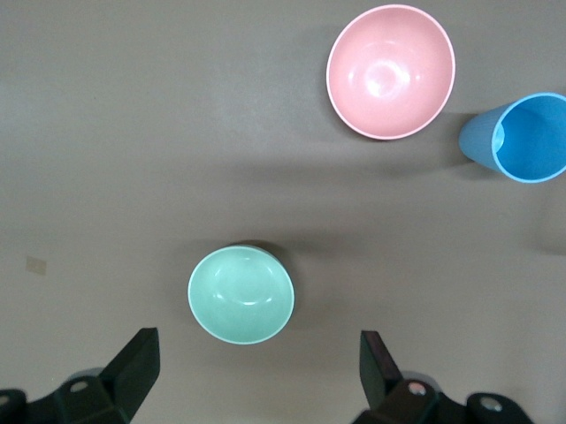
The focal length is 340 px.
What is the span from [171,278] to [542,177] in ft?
1.517

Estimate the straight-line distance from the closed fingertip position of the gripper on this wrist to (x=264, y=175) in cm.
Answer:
30.4

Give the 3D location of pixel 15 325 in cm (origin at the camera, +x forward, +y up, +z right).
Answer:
(52.2, -17.3, -41.5)

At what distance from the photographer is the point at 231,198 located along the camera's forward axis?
45.7 cm

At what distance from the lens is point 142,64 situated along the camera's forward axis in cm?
42.4

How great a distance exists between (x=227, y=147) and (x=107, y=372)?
0.355m

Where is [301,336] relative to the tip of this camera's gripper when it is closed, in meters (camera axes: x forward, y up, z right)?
(0.335, -0.121, 0.034)

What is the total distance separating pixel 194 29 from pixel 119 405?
16.45 inches

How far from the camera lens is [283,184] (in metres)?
0.448

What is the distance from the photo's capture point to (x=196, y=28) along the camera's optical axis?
0.411 metres

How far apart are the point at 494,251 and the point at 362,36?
0.322 metres

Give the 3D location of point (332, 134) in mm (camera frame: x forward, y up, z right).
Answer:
(430, 99, 59)

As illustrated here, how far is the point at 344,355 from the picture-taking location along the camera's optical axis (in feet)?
1.642

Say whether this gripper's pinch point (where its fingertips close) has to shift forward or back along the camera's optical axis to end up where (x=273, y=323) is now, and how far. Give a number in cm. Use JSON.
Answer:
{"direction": "forward", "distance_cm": 28.6}

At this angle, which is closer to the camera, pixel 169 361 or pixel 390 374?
pixel 390 374

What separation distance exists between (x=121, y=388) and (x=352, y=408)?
19.51 inches

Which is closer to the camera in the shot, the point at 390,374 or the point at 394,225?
the point at 390,374

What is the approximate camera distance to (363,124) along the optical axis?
15.64 inches

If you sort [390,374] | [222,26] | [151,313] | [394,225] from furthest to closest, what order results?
[151,313] → [394,225] → [222,26] → [390,374]

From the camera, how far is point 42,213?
1.565 ft

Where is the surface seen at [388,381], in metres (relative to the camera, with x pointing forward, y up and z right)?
(0.113, -0.056, 0.034)

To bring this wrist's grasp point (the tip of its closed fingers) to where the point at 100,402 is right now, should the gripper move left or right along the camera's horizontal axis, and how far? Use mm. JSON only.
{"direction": "left", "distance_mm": 43}

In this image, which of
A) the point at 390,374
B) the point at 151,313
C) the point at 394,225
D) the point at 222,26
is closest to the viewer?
the point at 390,374

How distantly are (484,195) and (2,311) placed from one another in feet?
2.338

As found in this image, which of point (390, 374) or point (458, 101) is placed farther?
point (458, 101)

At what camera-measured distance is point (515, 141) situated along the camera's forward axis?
1.301 ft

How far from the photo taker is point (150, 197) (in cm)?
46.3
